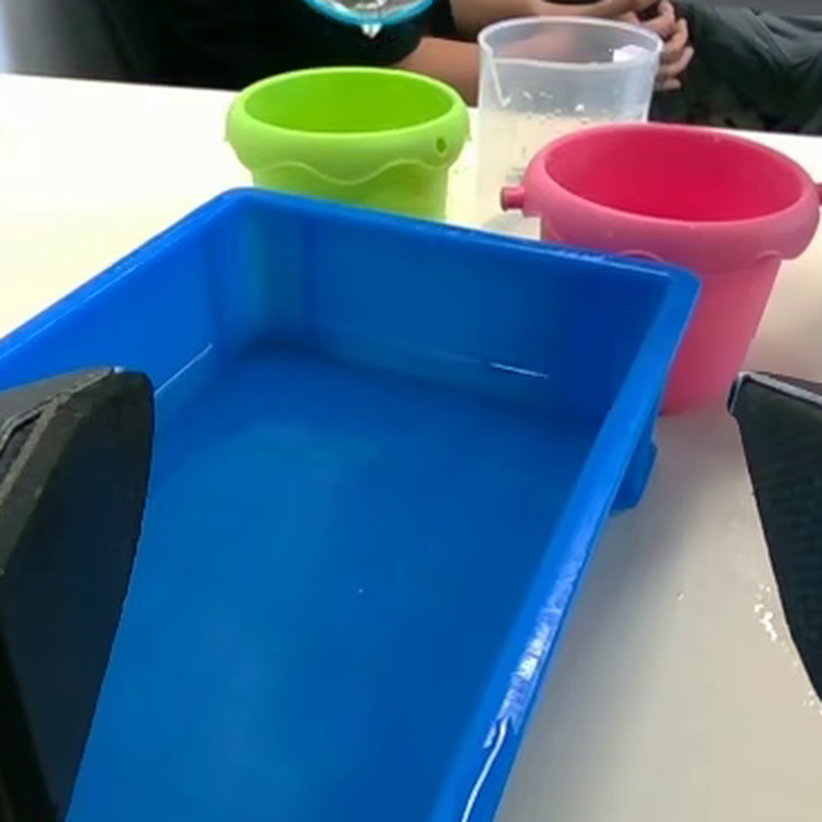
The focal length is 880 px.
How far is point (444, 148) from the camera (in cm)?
38.8
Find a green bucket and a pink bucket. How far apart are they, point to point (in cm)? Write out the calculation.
Green bucket: at (368, 137), depth ≈ 37.0 cm
Pink bucket: at (673, 198), depth ≈ 38.7 cm
Gap across the image ≈ 13.6 cm
Depth gap = 38.7 - 37.0 = 1.7 cm
Total distance = √(gap across the image² + depth gap²) = √(13.6² + 1.7²) = 13.7 cm
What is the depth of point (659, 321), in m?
0.272
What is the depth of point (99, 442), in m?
0.077
